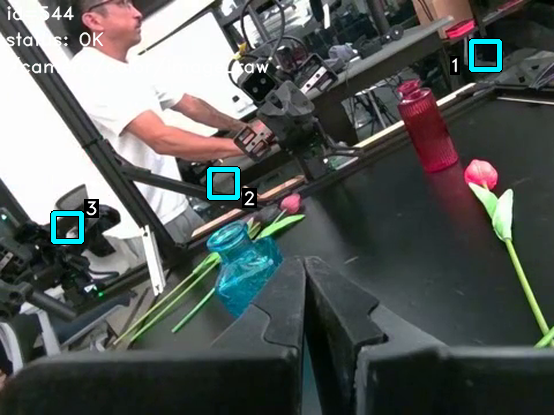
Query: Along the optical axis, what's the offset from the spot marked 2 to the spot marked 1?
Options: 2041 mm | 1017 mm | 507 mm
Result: 2041 mm
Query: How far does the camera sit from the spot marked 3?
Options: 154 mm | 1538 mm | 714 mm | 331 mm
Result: 714 mm
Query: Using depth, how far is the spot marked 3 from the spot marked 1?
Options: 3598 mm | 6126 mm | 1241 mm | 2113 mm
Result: 3598 mm
